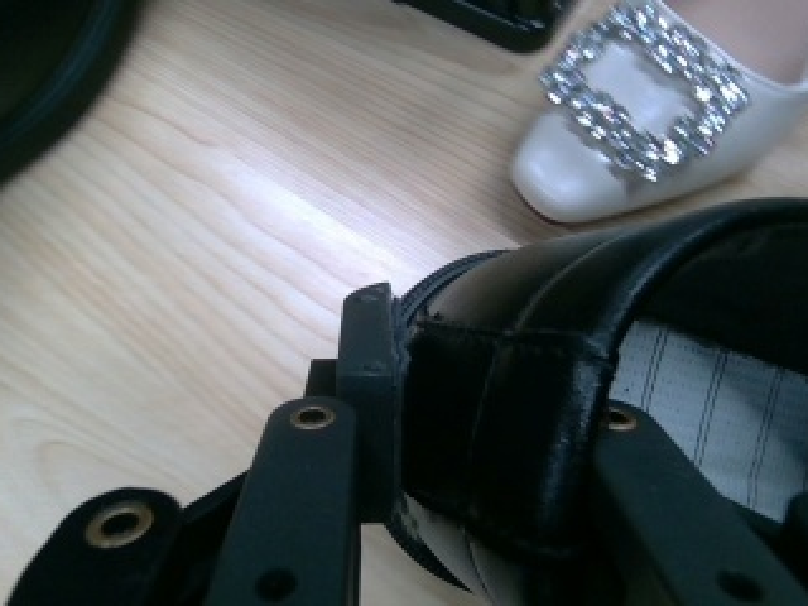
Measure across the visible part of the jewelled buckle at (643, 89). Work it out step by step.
Actual size ≈ 5.5 cm
Opposite edges: (582, 34), (710, 149)
Size in the image = √((710 - 582)² + (149 - 34)²) = 172 px
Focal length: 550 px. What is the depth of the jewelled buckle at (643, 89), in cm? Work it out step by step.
Depth = focal length × actual size / size in the image = 550 × 5.5 / 172 = 17.6 cm
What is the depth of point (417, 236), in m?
0.207
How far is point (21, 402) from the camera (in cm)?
20.3
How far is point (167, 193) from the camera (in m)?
0.224
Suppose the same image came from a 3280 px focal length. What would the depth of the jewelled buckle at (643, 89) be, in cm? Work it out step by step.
Depth = focal length × actual size / size in the image = 3280 × 5.5 / 172 = 104.9 cm
